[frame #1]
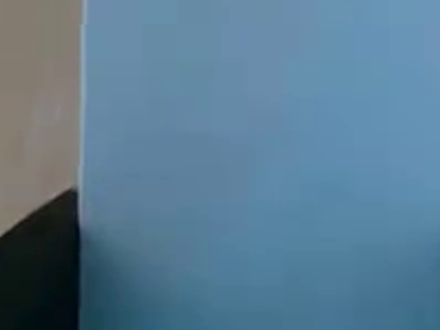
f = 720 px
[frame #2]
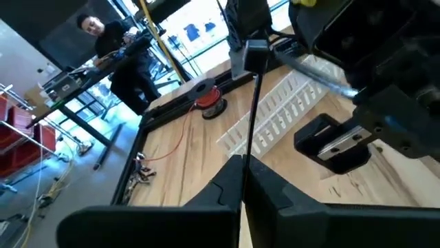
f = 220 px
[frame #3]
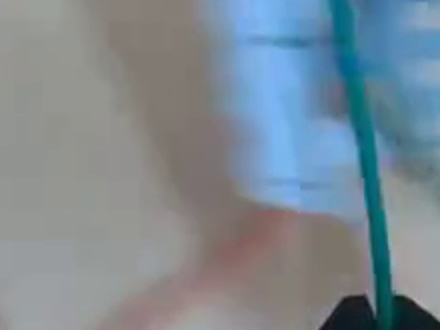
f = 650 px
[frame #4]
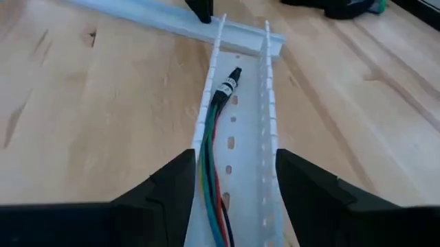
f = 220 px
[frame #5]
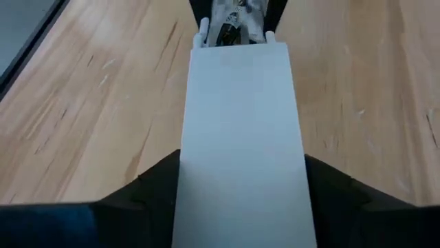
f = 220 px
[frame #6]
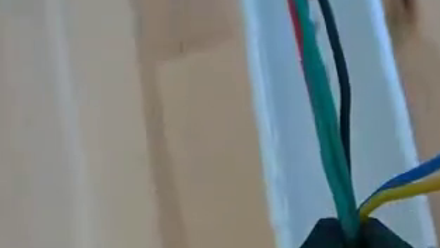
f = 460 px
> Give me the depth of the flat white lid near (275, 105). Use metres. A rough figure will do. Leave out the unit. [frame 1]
0.08
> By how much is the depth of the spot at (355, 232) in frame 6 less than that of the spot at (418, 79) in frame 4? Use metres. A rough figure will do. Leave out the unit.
0.19
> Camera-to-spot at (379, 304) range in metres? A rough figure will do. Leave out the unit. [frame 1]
0.08
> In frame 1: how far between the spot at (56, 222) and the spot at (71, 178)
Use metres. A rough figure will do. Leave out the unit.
0.05
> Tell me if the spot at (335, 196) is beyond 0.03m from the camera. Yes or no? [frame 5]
Yes.
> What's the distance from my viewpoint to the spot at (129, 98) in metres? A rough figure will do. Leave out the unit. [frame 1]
0.08
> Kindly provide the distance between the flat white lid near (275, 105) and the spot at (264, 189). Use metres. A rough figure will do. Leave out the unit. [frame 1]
0.01
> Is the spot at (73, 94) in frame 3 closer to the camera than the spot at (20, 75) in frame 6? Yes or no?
Yes.
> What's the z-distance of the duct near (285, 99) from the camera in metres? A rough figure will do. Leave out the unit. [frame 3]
0.17
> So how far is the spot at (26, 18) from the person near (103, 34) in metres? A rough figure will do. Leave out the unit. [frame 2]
1.38
